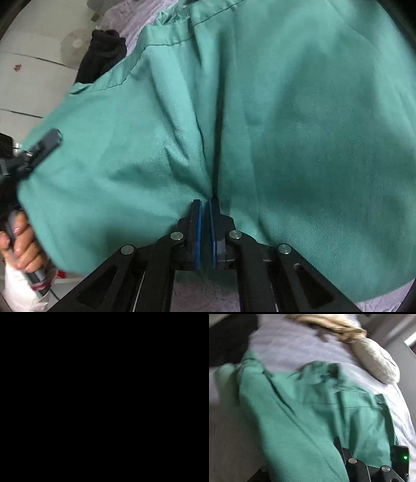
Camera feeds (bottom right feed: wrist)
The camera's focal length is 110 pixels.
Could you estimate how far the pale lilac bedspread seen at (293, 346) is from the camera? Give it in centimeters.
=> 36.8 cm
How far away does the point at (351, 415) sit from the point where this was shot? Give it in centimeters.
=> 26.6 cm
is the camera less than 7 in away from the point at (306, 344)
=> no
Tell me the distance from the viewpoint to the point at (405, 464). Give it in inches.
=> 4.3 in
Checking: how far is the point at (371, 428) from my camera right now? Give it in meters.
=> 0.274 m
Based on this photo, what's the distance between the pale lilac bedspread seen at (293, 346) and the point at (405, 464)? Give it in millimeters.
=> 466 mm
